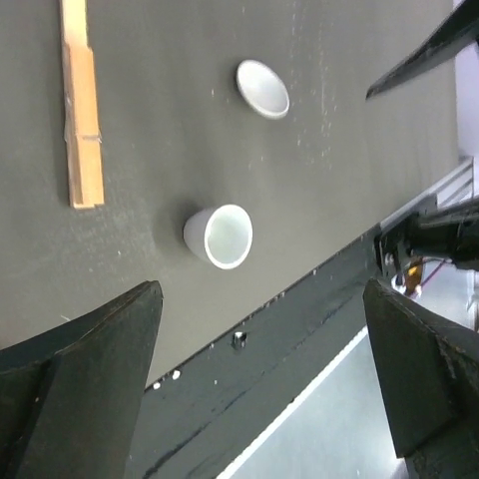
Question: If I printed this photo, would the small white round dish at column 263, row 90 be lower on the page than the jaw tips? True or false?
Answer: false

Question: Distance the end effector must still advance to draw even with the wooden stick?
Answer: 123 mm

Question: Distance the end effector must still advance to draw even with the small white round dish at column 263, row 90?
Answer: 225 mm

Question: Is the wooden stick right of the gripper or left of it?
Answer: left

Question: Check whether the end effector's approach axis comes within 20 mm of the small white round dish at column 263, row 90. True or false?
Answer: false

